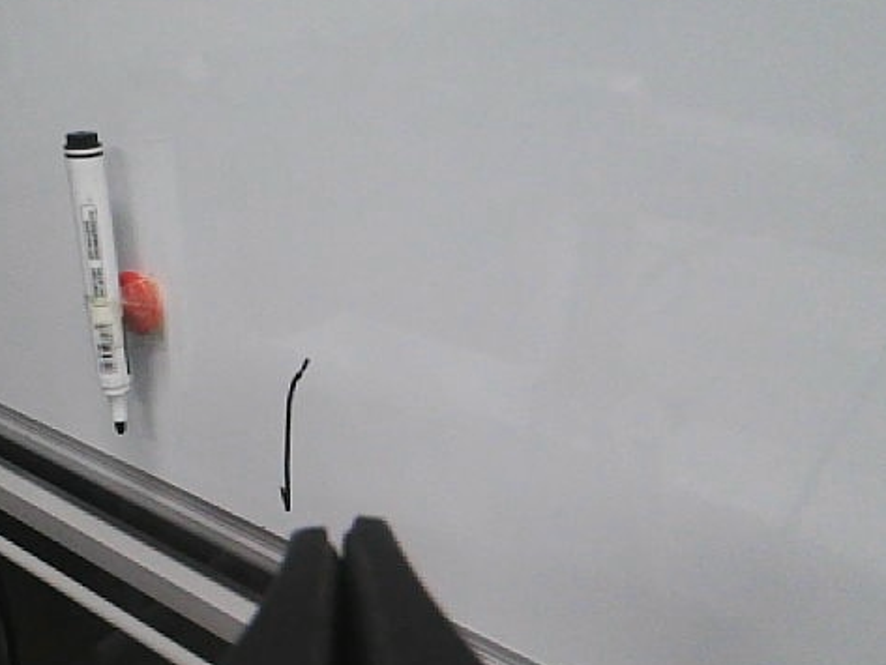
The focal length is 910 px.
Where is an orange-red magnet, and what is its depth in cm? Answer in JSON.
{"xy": [141, 302], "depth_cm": 40.5}
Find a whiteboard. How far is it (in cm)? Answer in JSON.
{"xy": [617, 195], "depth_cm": 26.4}
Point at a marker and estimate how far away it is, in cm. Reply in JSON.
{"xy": [96, 280], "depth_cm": 39.6}
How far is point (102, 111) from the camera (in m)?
0.393
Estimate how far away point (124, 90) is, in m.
0.380
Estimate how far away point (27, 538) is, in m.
0.568
